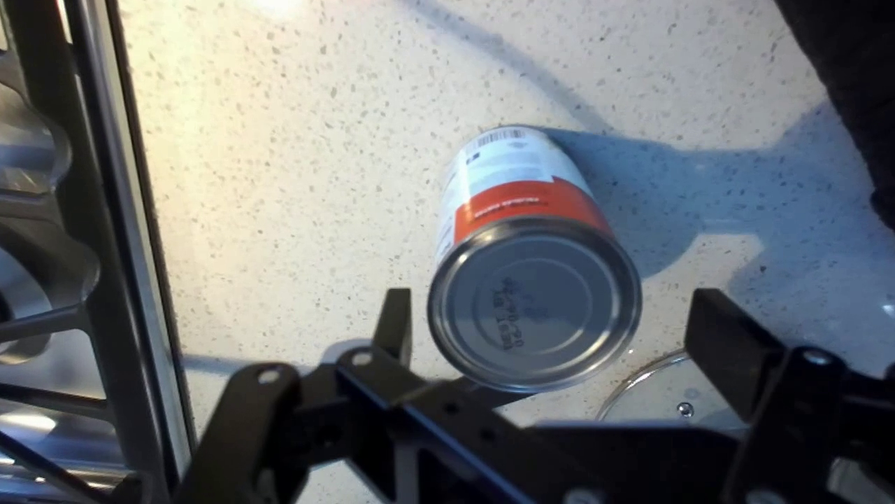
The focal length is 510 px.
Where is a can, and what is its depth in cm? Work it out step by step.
Pixel: (535, 302)
Edges: (428, 317), (603, 216)
Span in the image = √((603 - 428)² + (317 - 216)²) = 202 px
Physical span ≈ 7.0 cm
Distance = focal length · physical span / span in the image = 510 · 7.0 / 202 = 17.7 cm
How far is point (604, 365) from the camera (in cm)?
18.3
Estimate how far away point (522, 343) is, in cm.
18.1
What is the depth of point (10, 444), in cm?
32.1
